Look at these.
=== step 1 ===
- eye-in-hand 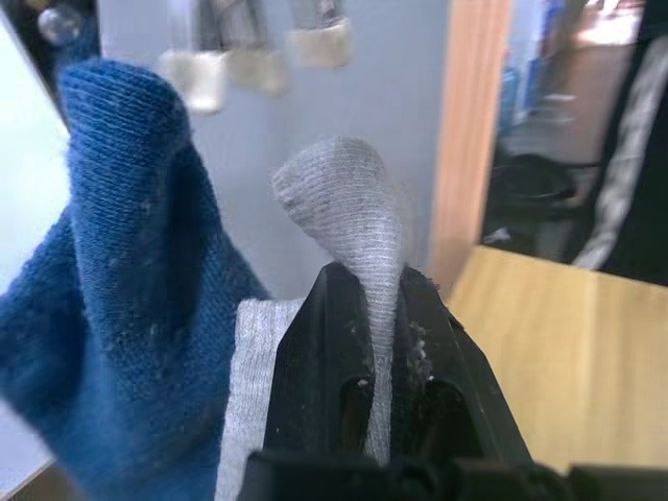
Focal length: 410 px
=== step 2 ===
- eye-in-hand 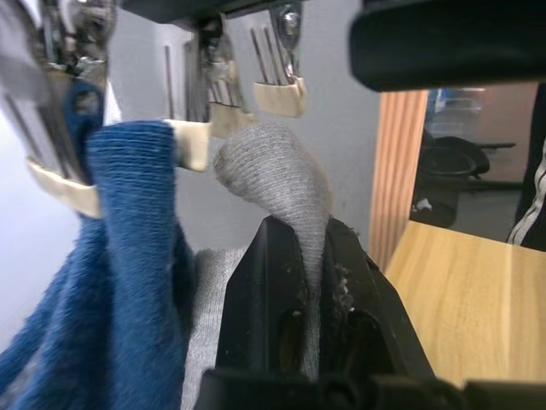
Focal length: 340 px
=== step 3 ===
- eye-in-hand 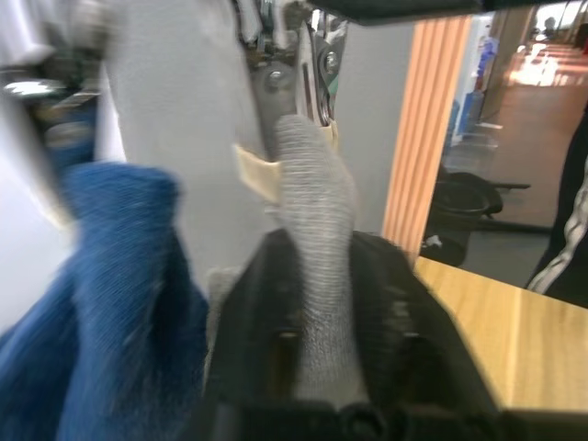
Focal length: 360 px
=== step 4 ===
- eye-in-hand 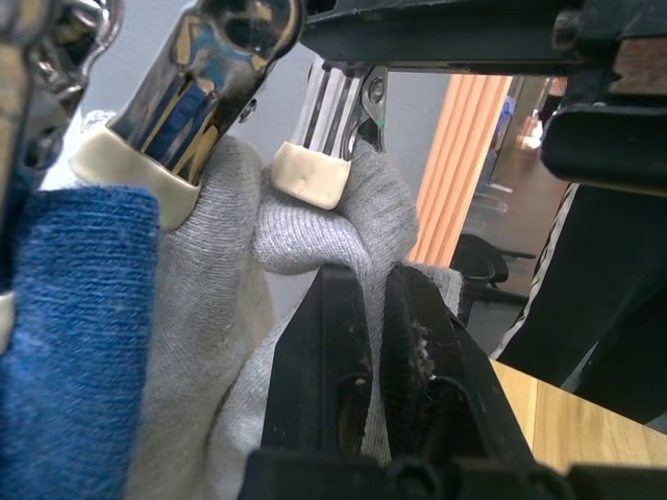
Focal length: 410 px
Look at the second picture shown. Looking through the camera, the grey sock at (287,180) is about 3.3 inches away.
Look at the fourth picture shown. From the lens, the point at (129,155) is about 2.7 inches away.
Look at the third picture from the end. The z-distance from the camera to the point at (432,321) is 12.3 inches.
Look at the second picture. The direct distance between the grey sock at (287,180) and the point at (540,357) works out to 12.0 inches.
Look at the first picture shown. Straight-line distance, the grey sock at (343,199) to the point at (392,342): 1.2 inches.
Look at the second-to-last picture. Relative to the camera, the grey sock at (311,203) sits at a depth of 3.4 inches.
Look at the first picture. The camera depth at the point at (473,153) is 17.2 inches.
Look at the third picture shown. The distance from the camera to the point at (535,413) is 2.0 inches.
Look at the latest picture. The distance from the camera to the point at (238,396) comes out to 3.8 inches.
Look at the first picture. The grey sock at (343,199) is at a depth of 3.2 inches.
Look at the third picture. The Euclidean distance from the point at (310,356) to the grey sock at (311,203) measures 1.3 inches.
